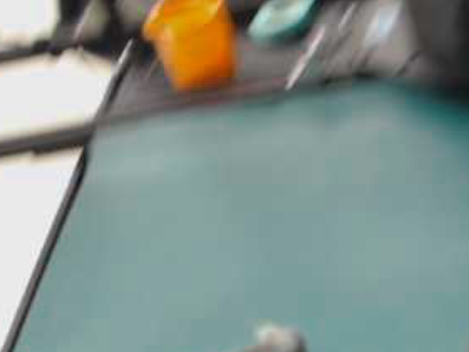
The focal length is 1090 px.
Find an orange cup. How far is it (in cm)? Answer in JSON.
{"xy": [188, 27], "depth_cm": 80.3}
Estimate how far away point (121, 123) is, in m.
0.816
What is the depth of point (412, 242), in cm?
62.4
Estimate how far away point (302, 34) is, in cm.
85.2
